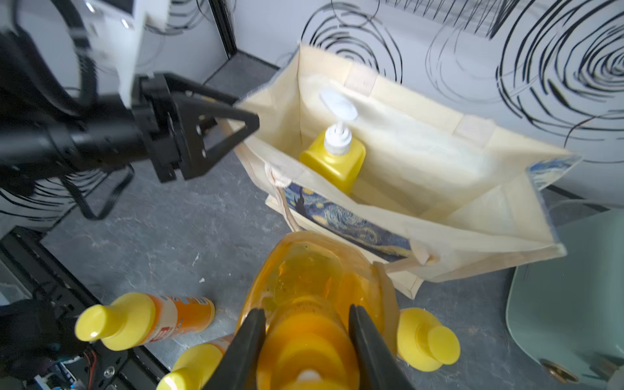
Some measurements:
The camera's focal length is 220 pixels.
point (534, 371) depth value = 0.373m.
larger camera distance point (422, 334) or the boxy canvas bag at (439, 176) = The boxy canvas bag at (439, 176).
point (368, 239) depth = 0.344m.
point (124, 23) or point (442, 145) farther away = Point (442, 145).
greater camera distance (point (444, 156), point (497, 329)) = Point (497, 329).
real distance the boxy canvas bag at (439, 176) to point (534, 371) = 0.371m.
